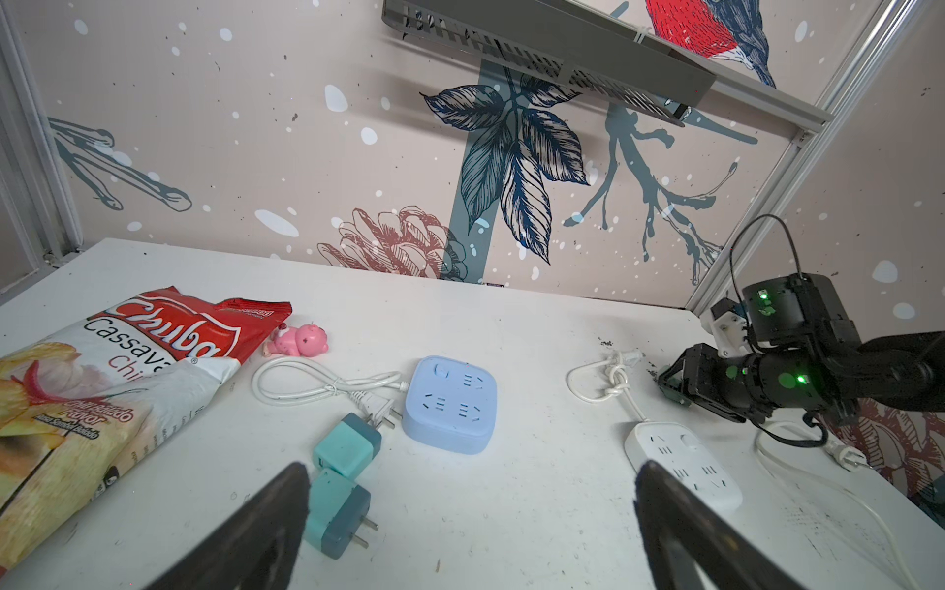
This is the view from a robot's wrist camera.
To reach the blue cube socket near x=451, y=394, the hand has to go left.
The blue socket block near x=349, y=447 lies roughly 0.24 meters from the fingertips.
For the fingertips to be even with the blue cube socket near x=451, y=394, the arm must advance 0.21 meters.
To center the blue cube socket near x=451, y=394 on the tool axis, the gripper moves 0.02 meters to the left and 0.17 meters down.
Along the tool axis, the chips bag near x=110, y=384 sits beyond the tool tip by 0.15 meters.
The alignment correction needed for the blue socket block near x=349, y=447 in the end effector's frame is 0.10 meters to the left and 0.16 meters down.
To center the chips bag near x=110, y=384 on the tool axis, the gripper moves 0.29 meters to the left and 0.10 meters down.
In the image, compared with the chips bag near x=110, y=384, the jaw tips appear lower.
